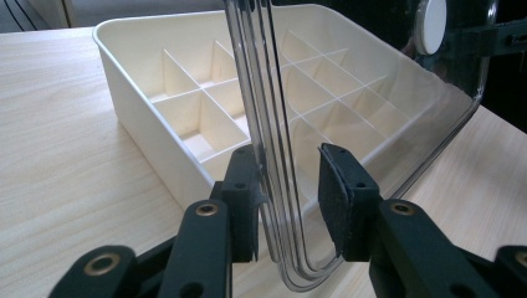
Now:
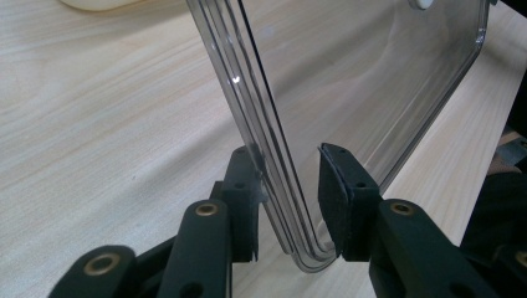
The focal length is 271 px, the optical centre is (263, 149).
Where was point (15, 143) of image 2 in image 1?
out of view
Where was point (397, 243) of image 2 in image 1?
on the gripper
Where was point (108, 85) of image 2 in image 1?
out of view
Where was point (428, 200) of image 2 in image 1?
out of view
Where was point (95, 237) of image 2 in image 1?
out of view
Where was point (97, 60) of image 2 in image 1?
out of view
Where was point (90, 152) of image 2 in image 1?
out of view
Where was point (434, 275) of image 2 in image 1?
on the gripper
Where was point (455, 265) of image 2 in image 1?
on the gripper
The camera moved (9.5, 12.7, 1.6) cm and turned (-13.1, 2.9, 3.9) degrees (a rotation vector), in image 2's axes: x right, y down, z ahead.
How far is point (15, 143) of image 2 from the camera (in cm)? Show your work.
Same point in image 1: out of view, so can't triangulate
Depth ≈ 13.4 cm
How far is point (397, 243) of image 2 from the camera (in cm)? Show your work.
Same point in image 1: it moves with the camera, so can't triangulate
Depth ≈ 6.0 cm
